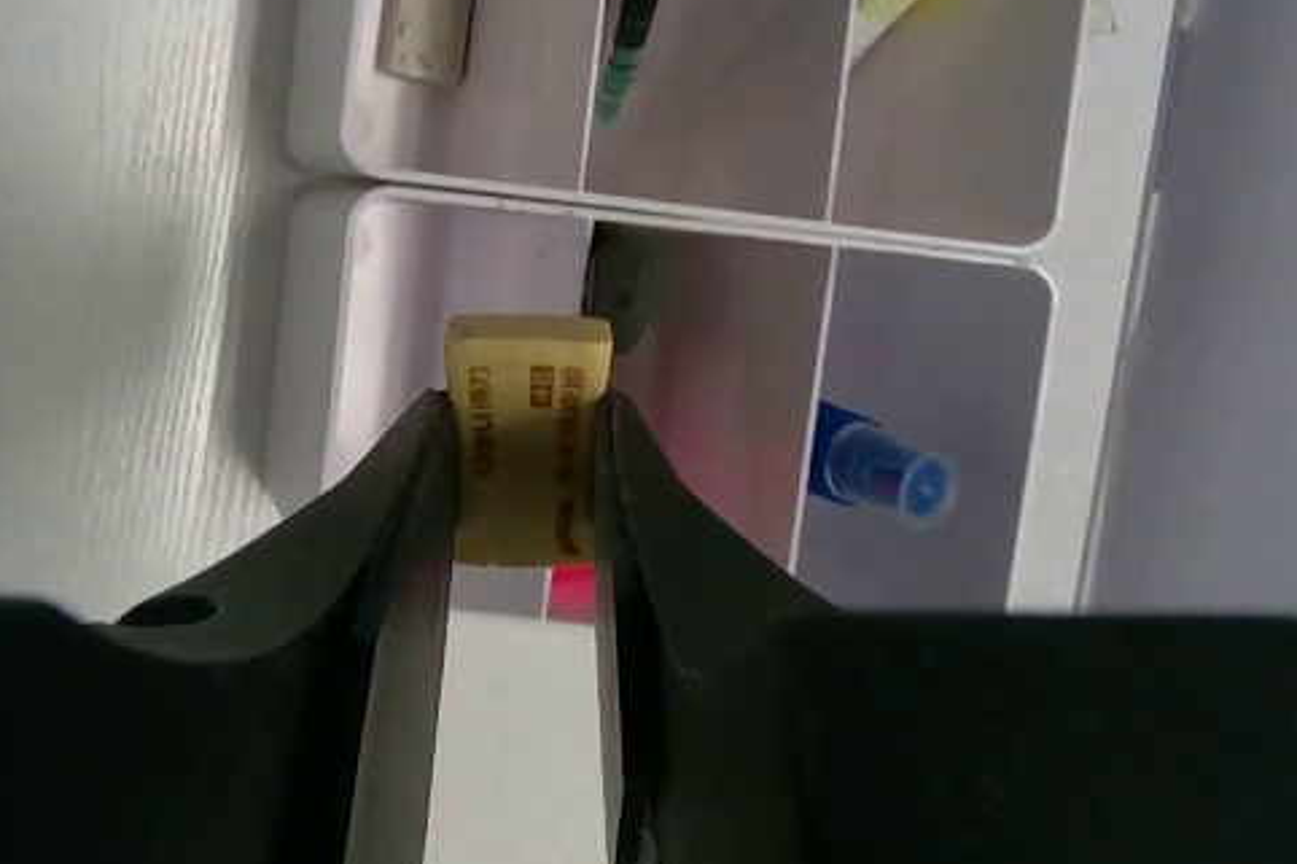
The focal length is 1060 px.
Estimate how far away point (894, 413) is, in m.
0.269
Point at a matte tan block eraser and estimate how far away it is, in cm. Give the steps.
Pixel: (528, 375)
Edges: (528, 316), (528, 566)
Size in the image = 566 - 316 = 250 px
Real size ≈ 3.5 cm
Depth = focal length * real size / size in the image = 1060 * 3.5 / 250 = 14.8 cm
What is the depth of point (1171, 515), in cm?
47.1
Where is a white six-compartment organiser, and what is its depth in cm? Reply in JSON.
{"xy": [784, 184], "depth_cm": 24.6}
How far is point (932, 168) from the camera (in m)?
0.265
